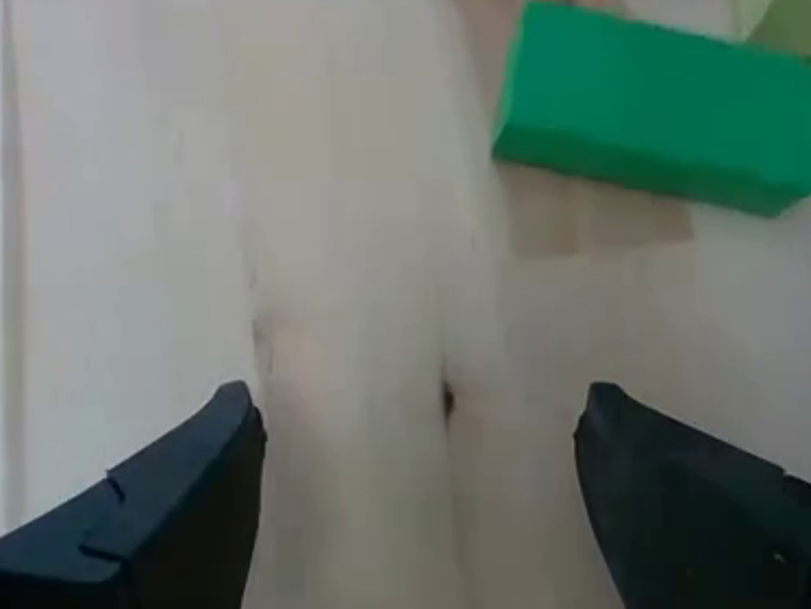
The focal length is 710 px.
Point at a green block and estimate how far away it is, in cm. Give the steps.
Position in the image: (646, 107)
Endpoints: (648, 188), (681, 33)
Apparent size = sqrt((681 - 648)**2 + (188 - 33)**2) = 158 px
True size ~ 3.2 cm
Distance from the camera = focal length * true size / apparent size = 710 * 3.2 / 158 = 14.4 cm
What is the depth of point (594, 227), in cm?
13.9
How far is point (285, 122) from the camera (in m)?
0.140
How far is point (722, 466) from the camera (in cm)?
7.6
